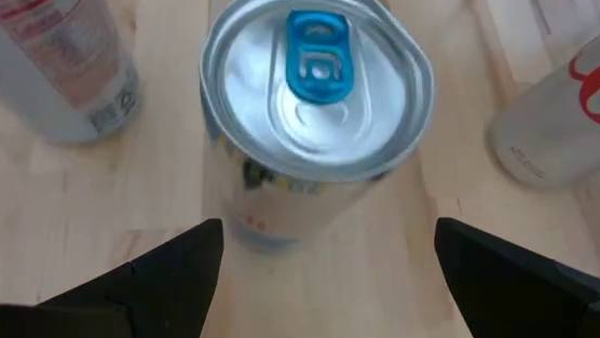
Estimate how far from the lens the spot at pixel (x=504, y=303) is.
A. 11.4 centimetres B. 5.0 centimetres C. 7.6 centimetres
C.
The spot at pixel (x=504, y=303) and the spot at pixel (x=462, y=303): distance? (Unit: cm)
1.7 centimetres
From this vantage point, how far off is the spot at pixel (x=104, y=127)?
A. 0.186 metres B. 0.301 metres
A.
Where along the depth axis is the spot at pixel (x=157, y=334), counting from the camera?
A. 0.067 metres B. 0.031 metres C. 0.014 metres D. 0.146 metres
A.
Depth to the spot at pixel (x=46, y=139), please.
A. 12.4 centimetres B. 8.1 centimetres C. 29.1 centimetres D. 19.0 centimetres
D.
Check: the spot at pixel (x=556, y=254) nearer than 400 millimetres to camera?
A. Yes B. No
A.
